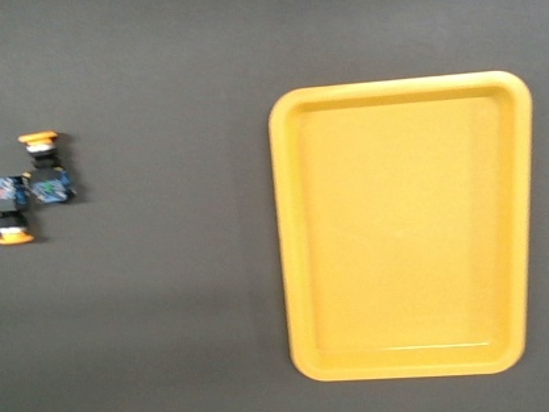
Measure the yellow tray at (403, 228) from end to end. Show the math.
Physical span ≈ 33.0 cm
Opposite edges: (398, 81), (412, 377)
Apparent span = √((412 − 398)² + (377 − 81)²) = 296 px
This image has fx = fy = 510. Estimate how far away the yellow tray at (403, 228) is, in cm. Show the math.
Distance = focal length × physical span / apparent span = 510 × 33.0 / 296 = 56.9 cm
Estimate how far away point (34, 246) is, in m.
0.624
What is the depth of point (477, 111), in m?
0.538
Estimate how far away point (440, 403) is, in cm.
63.2
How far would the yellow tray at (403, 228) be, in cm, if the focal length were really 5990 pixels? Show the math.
Distance = focal length × physical span / apparent span = 5990 × 33.0 / 296 = 667.8 cm
